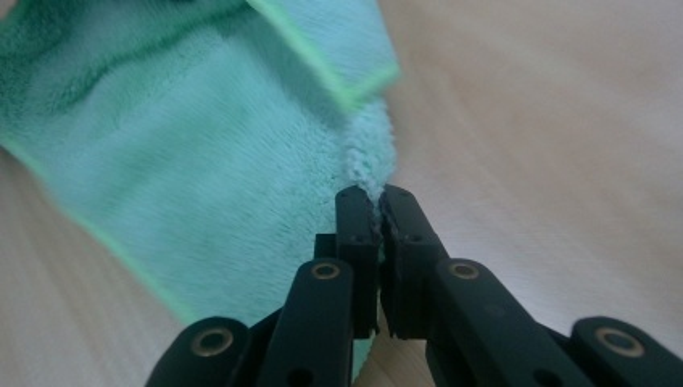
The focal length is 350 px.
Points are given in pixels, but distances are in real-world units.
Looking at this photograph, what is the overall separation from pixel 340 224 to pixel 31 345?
0.138 meters

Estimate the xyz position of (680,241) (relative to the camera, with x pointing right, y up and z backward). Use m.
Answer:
(0.104, -0.015, -0.106)

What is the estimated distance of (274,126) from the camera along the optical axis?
134 mm

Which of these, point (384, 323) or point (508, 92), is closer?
point (384, 323)

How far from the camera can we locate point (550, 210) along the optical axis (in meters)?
0.117

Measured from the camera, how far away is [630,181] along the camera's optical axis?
0.116 meters

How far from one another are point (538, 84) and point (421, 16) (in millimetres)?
63

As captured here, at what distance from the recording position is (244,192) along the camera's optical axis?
0.124m

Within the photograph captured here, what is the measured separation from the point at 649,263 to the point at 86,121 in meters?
0.227

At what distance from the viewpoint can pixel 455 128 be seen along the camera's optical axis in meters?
0.137

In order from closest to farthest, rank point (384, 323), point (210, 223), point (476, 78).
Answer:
point (384, 323)
point (210, 223)
point (476, 78)

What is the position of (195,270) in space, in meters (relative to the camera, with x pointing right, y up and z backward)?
(-0.047, -0.025, -0.113)

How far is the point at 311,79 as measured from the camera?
0.428 feet

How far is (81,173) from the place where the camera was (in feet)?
0.482

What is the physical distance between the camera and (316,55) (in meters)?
0.110

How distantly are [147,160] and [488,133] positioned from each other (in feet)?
0.443

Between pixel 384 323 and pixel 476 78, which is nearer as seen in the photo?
pixel 384 323

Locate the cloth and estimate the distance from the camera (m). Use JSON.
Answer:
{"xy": [200, 176], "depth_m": 0.133}
